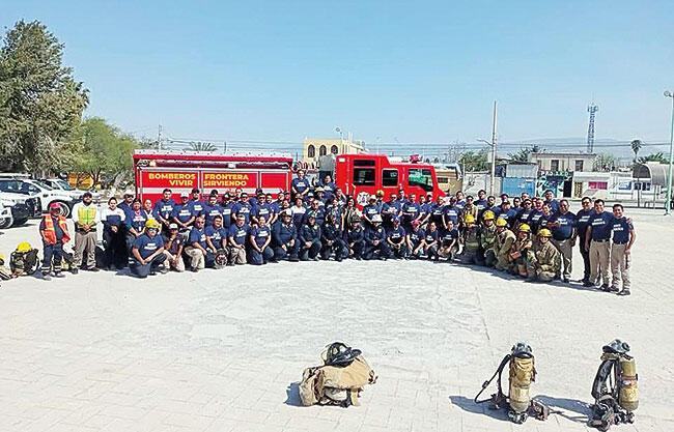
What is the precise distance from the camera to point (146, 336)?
7.22 meters

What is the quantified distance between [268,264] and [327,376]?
7678 mm

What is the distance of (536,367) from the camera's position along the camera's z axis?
646 centimetres

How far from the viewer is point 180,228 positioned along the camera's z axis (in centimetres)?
1203

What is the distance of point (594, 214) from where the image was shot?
10.9m

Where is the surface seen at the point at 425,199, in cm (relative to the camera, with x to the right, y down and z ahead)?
(231, -43, 1441)

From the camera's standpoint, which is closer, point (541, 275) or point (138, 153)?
point (541, 275)

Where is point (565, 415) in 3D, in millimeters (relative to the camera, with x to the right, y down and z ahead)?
(2122, 1857, 5137)

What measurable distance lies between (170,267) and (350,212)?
4.40m

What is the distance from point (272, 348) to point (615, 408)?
3801mm

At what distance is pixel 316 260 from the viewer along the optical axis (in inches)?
525

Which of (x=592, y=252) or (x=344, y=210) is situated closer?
(x=592, y=252)

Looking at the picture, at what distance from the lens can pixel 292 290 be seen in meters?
10.0

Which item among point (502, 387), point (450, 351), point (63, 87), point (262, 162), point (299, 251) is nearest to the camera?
point (502, 387)

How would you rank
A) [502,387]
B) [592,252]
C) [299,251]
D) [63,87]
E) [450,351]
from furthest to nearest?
[63,87] → [299,251] → [592,252] → [450,351] → [502,387]

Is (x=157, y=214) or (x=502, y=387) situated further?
(x=157, y=214)

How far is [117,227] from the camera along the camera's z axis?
37.6 feet

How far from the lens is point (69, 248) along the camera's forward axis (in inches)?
554

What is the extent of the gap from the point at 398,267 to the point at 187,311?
5535 mm

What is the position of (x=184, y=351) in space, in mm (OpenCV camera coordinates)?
(-1835, 1630, 6641)

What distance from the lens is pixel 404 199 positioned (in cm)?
1415

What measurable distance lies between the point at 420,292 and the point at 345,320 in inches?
94.7

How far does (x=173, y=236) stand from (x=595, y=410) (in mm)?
8971
